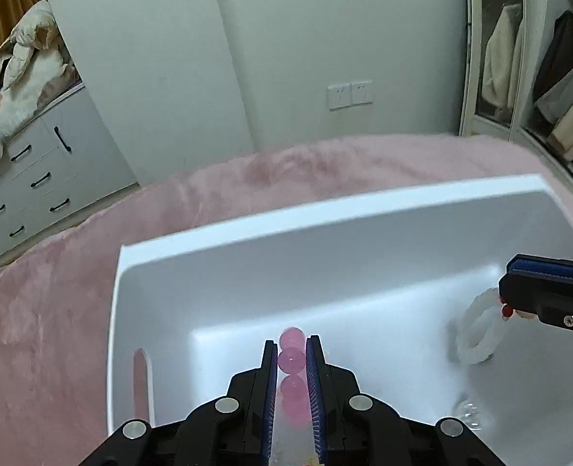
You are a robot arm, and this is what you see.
I'm wondering how far point (143, 405) is from point (81, 271). Use inches. Just the number.

8.7

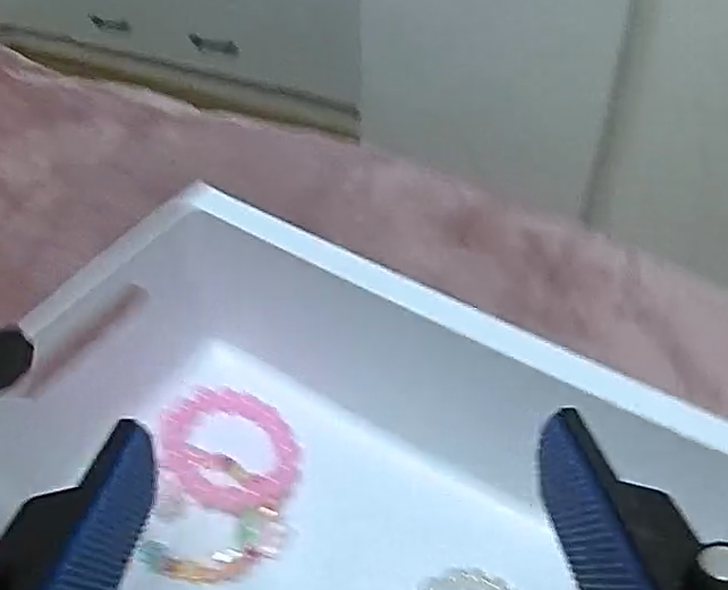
I'm wondering how far point (696, 416) is from point (387, 143). Use inches. Just the number.

36.9

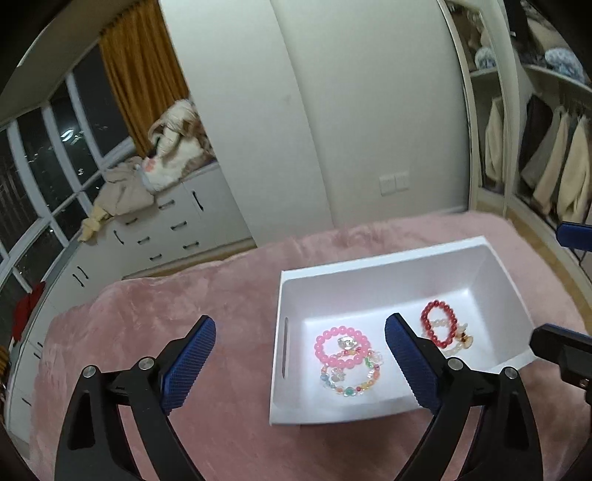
I'm wondering how far point (147, 284) is from point (434, 104). Use inches. Just the number.

53.6

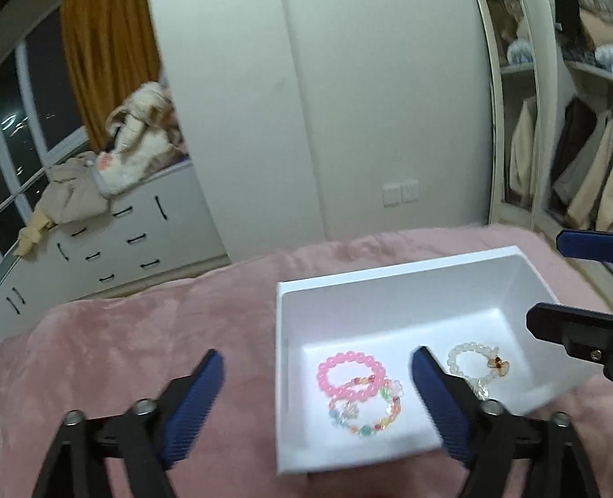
I'm wondering how far point (175, 96) is from point (458, 62). Use inches. Just the number.

41.5

